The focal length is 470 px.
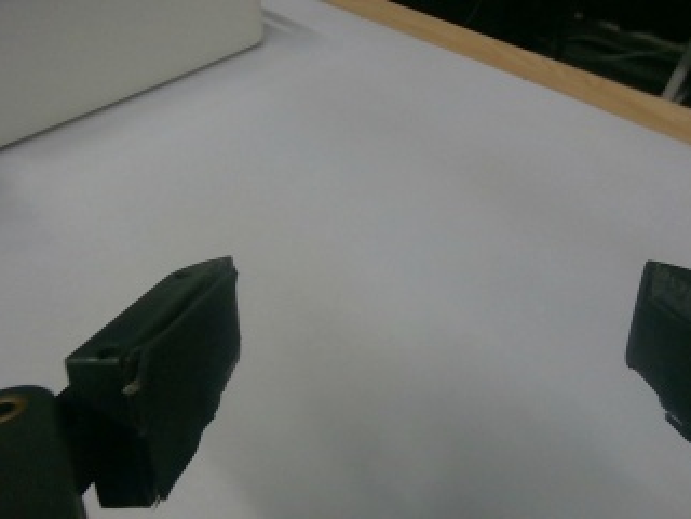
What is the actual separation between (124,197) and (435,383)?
23.3 centimetres

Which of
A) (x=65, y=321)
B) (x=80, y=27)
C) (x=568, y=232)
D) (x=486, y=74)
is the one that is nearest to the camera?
(x=65, y=321)

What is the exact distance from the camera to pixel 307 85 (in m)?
0.411

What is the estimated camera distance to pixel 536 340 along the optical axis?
0.235 m

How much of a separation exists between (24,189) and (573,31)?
209.0cm

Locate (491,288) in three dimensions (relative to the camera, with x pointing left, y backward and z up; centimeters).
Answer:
(-8.2, -25.8, -1.6)

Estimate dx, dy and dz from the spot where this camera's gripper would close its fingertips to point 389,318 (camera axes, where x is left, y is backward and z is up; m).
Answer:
(-0.005, -0.137, -0.025)

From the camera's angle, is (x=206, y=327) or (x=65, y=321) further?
(x=65, y=321)

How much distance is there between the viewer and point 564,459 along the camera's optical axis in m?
0.196

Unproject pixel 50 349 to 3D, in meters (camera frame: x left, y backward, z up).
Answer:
(0.145, -0.244, -0.044)

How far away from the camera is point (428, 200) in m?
0.309

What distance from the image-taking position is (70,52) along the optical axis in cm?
34.5

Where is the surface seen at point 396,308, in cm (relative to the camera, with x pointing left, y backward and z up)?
(-2.8, -25.3, -2.6)

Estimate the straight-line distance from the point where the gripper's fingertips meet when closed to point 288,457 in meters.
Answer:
0.128

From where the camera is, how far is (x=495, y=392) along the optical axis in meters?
0.218

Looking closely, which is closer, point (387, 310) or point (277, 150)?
point (387, 310)

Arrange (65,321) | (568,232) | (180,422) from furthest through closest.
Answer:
(568,232) > (65,321) > (180,422)

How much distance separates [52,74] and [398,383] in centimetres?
32.1

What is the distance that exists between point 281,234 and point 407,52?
263mm

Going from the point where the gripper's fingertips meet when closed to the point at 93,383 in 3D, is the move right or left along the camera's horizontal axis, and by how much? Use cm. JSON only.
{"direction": "left", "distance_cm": 5.1}

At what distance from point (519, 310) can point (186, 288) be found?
0.682ft

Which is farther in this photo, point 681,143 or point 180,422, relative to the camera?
point 681,143

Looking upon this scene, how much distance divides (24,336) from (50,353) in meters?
0.020

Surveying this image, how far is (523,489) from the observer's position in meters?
0.189

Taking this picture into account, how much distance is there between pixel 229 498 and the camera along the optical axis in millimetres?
194

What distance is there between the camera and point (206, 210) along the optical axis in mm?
308

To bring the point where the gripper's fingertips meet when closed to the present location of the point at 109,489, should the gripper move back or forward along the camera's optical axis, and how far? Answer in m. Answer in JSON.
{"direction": "back", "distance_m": 0.041}
